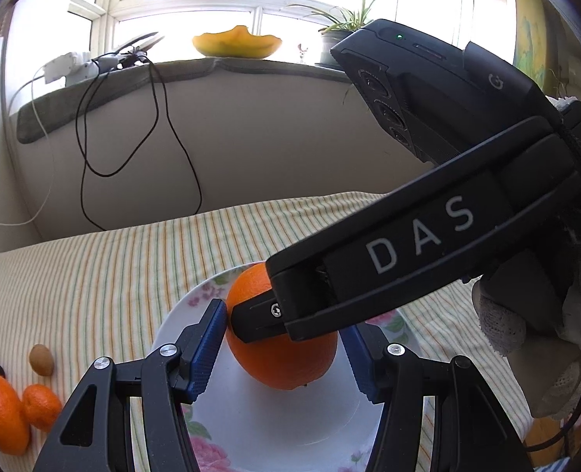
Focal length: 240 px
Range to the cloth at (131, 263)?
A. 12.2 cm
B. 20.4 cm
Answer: B. 20.4 cm
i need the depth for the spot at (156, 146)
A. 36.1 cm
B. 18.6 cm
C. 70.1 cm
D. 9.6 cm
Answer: A. 36.1 cm
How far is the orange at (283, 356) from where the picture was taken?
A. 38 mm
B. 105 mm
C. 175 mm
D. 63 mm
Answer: B. 105 mm
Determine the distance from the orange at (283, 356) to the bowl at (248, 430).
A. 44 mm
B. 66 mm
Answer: B. 66 mm
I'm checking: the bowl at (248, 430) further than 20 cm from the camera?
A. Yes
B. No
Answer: B. No
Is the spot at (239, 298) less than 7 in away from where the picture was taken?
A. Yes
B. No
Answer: A. Yes
